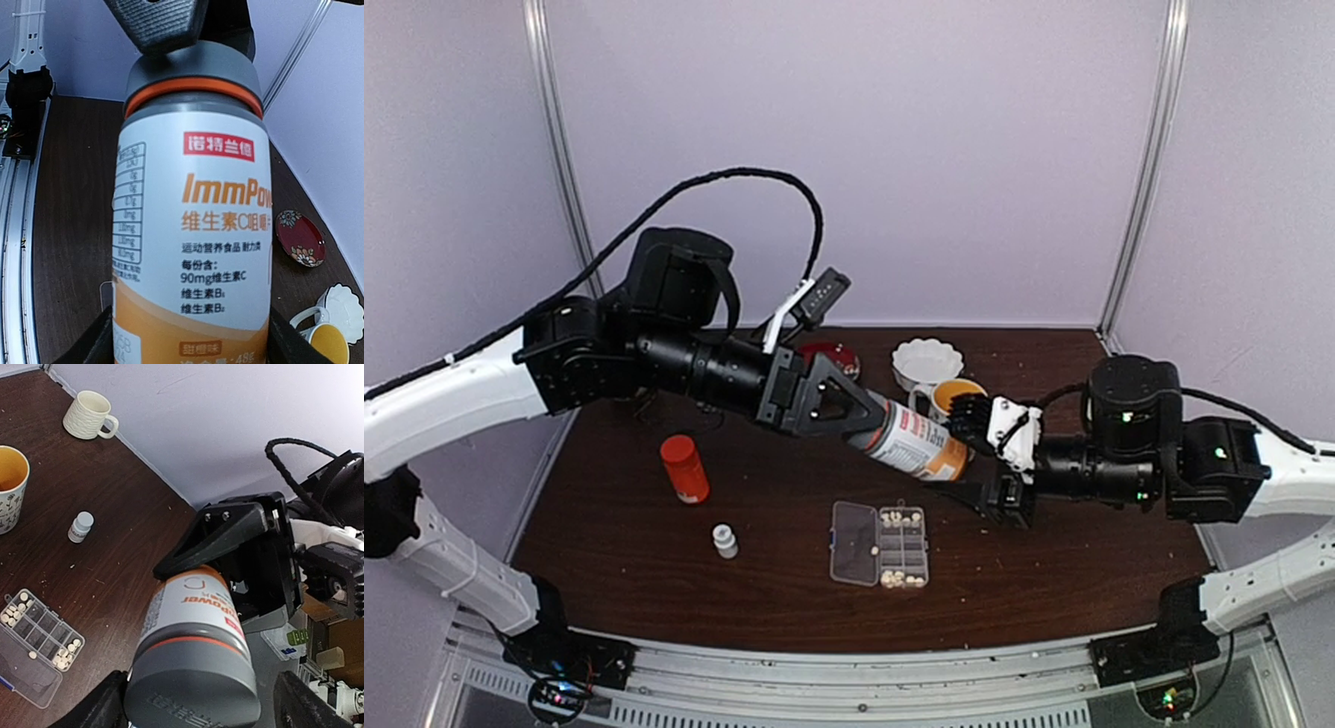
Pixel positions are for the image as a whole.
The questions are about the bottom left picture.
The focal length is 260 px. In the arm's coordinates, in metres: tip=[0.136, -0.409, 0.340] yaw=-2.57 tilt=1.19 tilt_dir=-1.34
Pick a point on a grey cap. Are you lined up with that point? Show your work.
Grey cap: pixel (193, 683)
Spot straight below the gripper: (203, 685)
Error right in the image ≈ -0.016 m
Error up in the image ≈ -0.001 m
Image right, in the arm's axes = (cos(yaw), sin(yaw)) = (cos(-2.57), sin(-2.57)) = (-0.841, -0.541)
Image up, in the arm's axes = (-sin(yaw), cos(yaw)) = (0.541, -0.841)
Move = error right × image right + error up × image up = -0.016 × (-0.841, -0.541) + (-0.001) × (0.541, -0.841) = (0.013, 0.009) m
Target = tip + move = (0.136, -0.409) + (0.013, 0.009) = (0.149, -0.400) m
Distance to move = √(0.013² + 0.009²) = 0.016 m
Lined up (within 0.02 m)? 0.016 < 0.02, so yes
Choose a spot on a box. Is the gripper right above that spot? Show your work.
Box: pixel (27, 648)
Spot straight below the gripper: (203, 685)
Error right in the image ≈ -0.059 m
Error up in the image ≈ 0.050 m
Image right, in the arm's axes = (cos(yaw), sin(yaw)) = (cos(-2.57), sin(-2.57)) = (-0.841, -0.541)
Image up, in the arm's axes = (-sin(yaw), cos(yaw)) = (0.541, -0.841)
Move = error right × image right + error up × image up = -0.059 × (-0.841, -0.541) + 0.050 × (0.541, -0.841) = (0.077, -0.010) m
Target = tip + move = (0.136, -0.409) + (0.077, -0.010) = (0.213, -0.419) m
Distance to move = √(0.077² + (-0.010)²) = 0.078 m
Lined up (within 0.02 m)? 0.078 ≥ 0.02, so no
